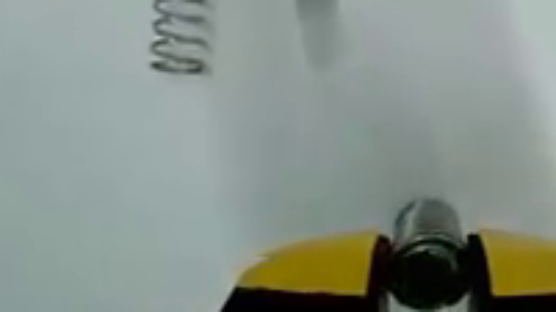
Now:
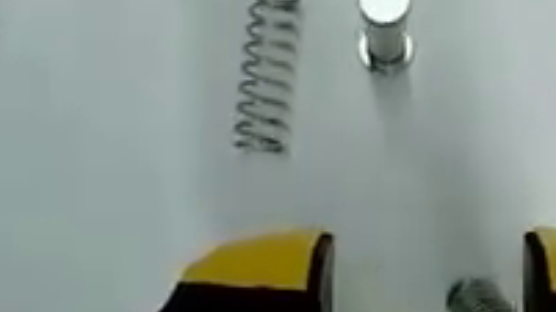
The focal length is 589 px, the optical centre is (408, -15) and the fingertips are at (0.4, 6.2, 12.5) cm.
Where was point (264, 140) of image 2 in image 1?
[182, 61]
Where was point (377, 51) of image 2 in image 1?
out of view
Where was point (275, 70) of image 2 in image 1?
out of view
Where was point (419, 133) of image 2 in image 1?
[346, 37]
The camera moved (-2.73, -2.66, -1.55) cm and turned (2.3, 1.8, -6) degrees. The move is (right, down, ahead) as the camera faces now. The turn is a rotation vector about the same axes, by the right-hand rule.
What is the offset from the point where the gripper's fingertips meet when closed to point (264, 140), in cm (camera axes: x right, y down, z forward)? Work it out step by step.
Same point in image 1: (182, 61)
Lens distortion: large, but it has little effect on this depth
Corrected for the turn = (182, 61) rotated by (-2.3, -1.8, 6) degrees = (151, 61)
Parallax in x = 151 − 264 = -113 px
Pixels from centre = 151 − 408 = -257 px
Depth = (focal length × move right − pixels from centre × move ahead) ÷ parallax = (589 × (-2.73) − (-257) × (-1.55)) ÷ (-113) = (-1607.97 − 398.35) ÷ (-113) = -2006.32 ÷ (-113) = 17.8 cm
Right of the camera ≈ -4.6 cm
Down from the camera ≈ 4.9 cm
Offset = (right, down, depth) − fingertips = (-4.6, 4.9, 17.8) − (0.4, 6.2, 12.5) = (-5.0, -1.3, 5.3) cm
Between the fingers? no
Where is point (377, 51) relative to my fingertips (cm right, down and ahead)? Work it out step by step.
Same point in image 1: out of view, so can't triangulate
Depth by eye ≈ 16.8 cm
Right of the camera = (x − centre x) × depth ÷ focal length = (377 − 408) × 16.8 ÷ 589 = -0.9 cm
Down from the camera = (y − centre y) × depth ÷ focal length = (51 − (-15)) × 16.8 ÷ 589 = 1.9 cm
Offset = (right, down, depth) − fingertips = (-0.9, 1.9, 16.8) − (0.4, 6.2, 12.5) = (-1.3, -4.3, 4.3) cm
Between the fingers? no
